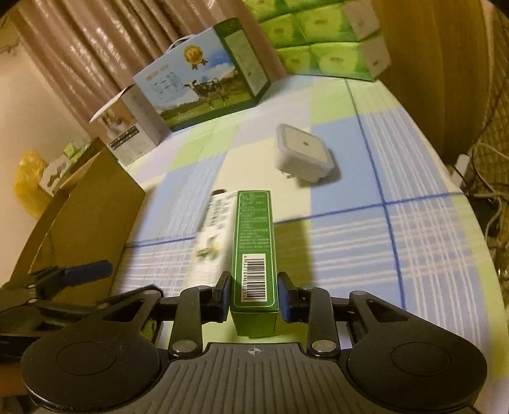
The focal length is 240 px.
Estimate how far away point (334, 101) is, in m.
0.358
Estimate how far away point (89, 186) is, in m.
0.314
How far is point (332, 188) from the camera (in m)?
0.249
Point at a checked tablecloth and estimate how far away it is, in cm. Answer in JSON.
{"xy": [397, 242], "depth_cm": 18.0}
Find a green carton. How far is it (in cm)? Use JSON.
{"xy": [254, 251], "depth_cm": 14.2}
